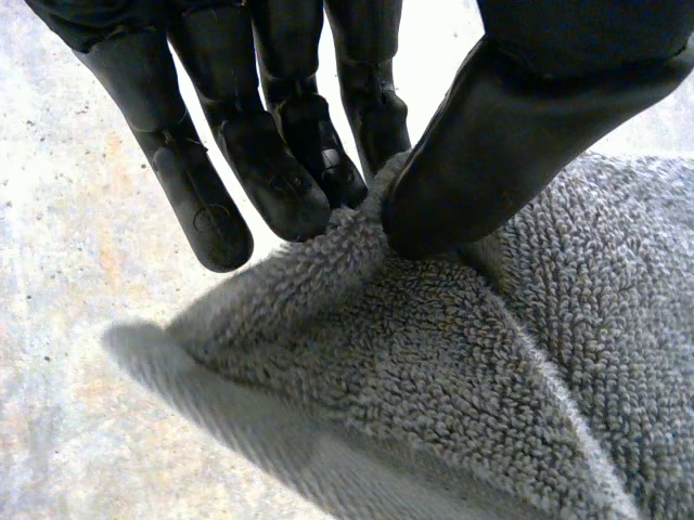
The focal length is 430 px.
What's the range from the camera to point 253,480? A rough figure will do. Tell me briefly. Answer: Maybe 586mm.
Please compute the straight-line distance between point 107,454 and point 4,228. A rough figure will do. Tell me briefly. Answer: Estimated: 360mm.
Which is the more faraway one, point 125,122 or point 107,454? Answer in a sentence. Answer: Point 125,122 lies farther out.
